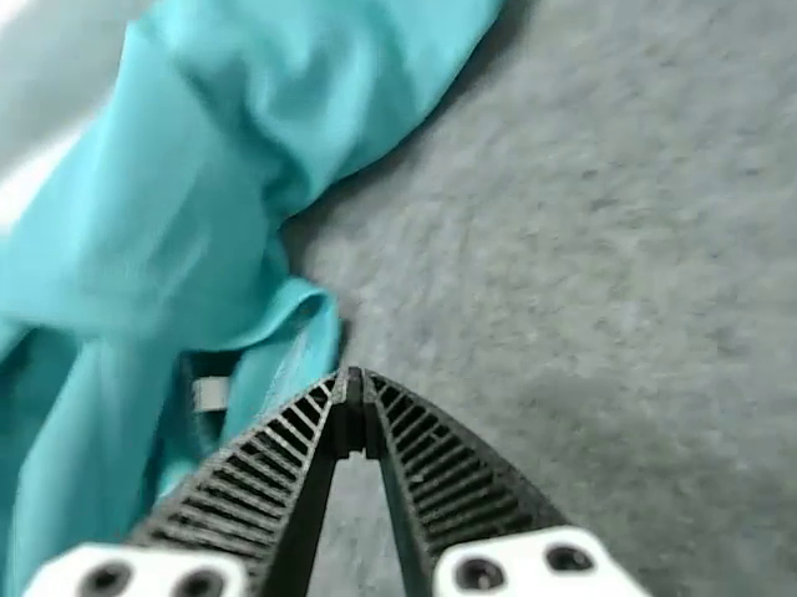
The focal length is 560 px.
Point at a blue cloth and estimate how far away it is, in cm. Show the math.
Location: (142, 258)
Endpoints: (36, 197), (338, 337)
Size in the image = sqrt((338 - 36)^2 + (337 - 197)^2) = 333 px
Actual size: about 9.9 cm
Distance from the camera = focal length * actual size / size in the image = 560 * 9.9 / 333 = 16.6 cm
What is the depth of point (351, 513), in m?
0.165
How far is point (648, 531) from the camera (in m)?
0.139
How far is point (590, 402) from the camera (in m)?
0.156
